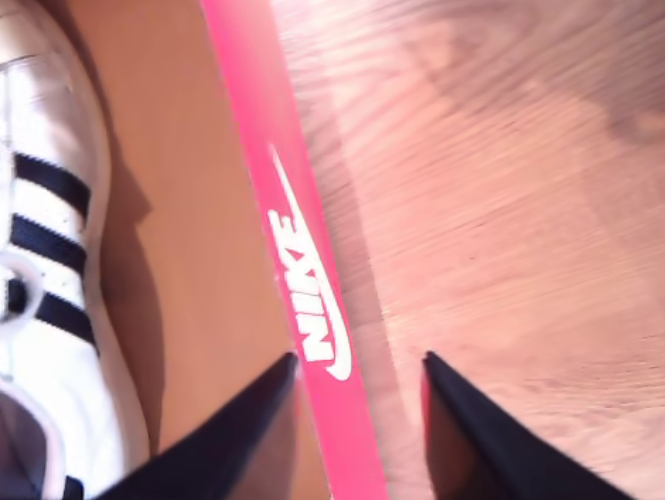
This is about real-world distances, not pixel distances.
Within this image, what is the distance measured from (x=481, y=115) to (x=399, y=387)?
14.3 cm

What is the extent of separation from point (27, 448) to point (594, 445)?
27.7 centimetres

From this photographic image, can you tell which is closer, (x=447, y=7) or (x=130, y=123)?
(x=447, y=7)

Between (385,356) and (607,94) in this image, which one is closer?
(607,94)

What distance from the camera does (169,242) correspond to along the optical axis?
1.135 feet

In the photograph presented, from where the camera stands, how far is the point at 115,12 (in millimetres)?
326

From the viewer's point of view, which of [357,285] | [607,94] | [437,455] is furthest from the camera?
[357,285]

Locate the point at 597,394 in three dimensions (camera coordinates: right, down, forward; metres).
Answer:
(0.128, 0.070, 0.311)

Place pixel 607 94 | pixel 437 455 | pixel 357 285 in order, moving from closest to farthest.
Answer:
pixel 437 455 → pixel 607 94 → pixel 357 285

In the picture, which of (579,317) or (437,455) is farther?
(579,317)

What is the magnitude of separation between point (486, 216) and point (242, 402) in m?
0.223

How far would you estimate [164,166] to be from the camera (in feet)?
1.109

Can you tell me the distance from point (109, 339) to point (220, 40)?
6.88 inches

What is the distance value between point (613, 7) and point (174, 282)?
25.2 centimetres

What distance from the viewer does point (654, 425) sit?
30.8cm

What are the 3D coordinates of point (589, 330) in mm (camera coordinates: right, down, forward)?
(123, 39, 306)

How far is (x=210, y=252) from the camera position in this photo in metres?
0.342

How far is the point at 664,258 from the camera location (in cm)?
29.2

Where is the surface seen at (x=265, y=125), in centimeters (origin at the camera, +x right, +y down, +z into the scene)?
(-2.6, -4.9, 25.2)

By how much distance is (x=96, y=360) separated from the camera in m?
0.308

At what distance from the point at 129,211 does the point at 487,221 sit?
0.187m

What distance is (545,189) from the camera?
29.9 centimetres

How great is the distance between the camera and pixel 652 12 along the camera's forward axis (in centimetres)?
27.5
